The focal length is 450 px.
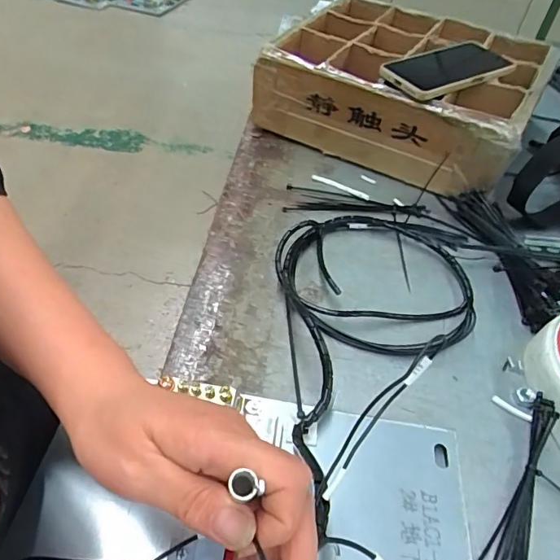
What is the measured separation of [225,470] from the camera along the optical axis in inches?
7.70

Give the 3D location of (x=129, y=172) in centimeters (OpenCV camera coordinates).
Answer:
(-53.5, -38.0, 160.0)

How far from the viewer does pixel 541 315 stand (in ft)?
1.483

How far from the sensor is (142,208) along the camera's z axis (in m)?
1.481

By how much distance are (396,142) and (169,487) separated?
50.2 centimetres

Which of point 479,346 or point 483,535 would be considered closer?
point 483,535

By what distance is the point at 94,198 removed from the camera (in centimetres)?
149.0

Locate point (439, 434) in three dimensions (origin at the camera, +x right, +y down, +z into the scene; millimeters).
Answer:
(126, 123, 361)

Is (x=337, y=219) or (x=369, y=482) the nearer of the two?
(x=369, y=482)

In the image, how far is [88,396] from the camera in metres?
0.228

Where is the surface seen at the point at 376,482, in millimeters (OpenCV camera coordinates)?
(71, 149, 331)

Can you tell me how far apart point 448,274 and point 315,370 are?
19.1cm

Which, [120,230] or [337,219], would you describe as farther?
[120,230]

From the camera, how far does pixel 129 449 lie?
0.651 ft

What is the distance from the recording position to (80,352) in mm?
242

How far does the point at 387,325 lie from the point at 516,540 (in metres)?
0.200

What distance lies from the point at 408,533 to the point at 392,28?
0.676 metres

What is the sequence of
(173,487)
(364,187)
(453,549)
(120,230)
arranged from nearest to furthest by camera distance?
(173,487) → (453,549) → (364,187) → (120,230)

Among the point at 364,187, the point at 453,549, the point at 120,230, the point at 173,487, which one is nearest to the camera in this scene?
the point at 173,487

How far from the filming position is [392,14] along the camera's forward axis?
0.726 metres

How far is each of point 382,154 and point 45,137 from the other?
1468mm

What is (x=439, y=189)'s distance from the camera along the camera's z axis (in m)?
0.576
